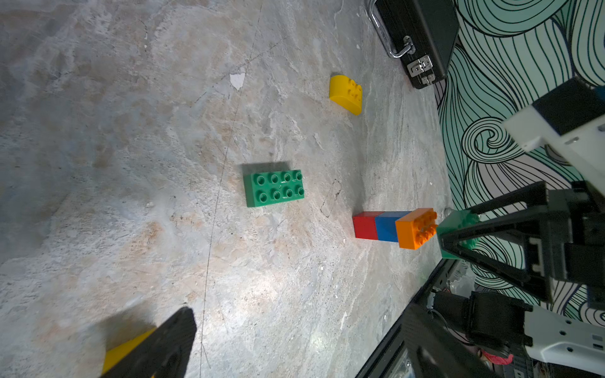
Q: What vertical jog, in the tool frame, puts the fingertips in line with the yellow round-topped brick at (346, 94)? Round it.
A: Shift 7 centimeters up.
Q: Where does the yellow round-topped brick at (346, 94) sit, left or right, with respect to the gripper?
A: Confirmed: right.
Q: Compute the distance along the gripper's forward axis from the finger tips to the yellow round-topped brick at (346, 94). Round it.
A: Close to 27 centimeters.
